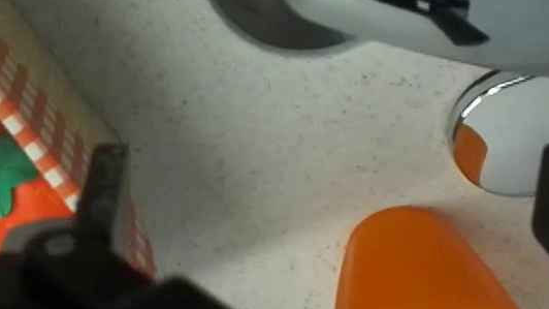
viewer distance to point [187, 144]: 33.7cm
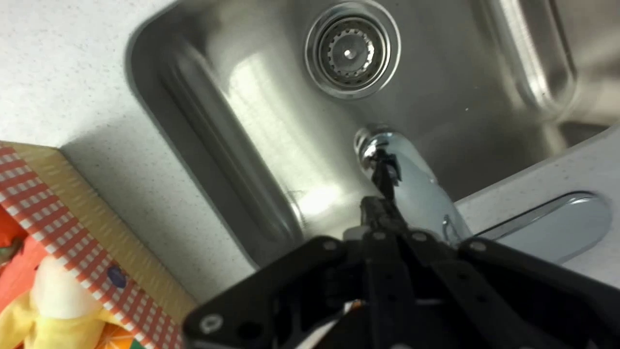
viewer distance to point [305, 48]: 43.7cm
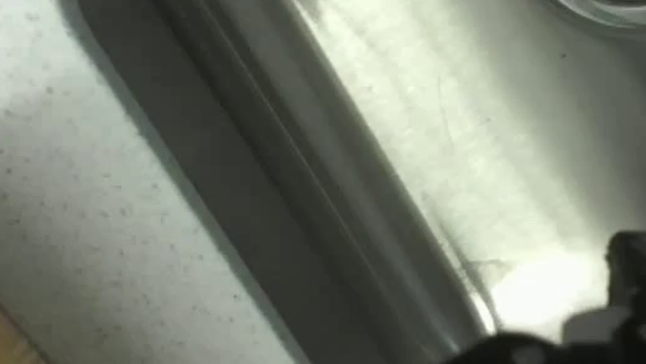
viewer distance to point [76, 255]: 33.1cm
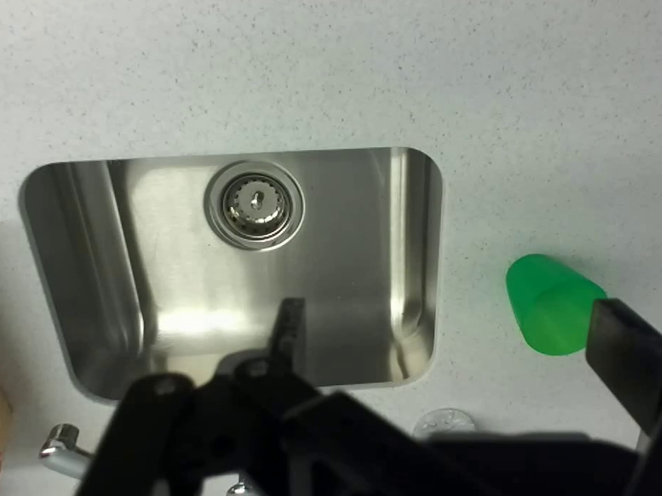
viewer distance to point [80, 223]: 60.4cm
